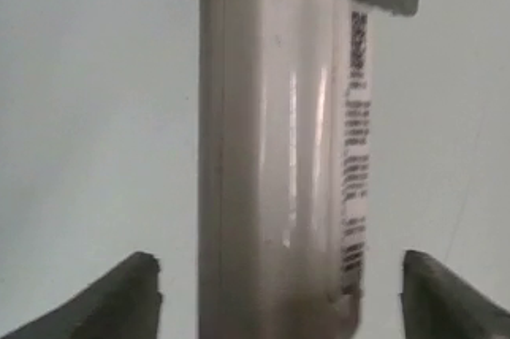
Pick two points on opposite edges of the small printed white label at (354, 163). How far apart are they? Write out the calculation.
True span ≈ 5.1 cm
Edges: (352, 292), (358, 12)
Span in the image = sqrt((358 - 352)^2 + (292 - 12)^2) = 280 px
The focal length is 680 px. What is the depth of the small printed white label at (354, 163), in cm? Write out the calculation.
Depth = focal length * true span / span in the image = 680 * 5.1 / 280 = 12.4 cm
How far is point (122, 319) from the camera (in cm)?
11.0
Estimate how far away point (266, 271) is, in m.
0.110
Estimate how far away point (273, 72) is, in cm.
10.6
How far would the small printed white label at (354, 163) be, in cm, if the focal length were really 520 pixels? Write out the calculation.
Depth = focal length * true span / span in the image = 520 * 5.1 / 280 = 9.5 cm
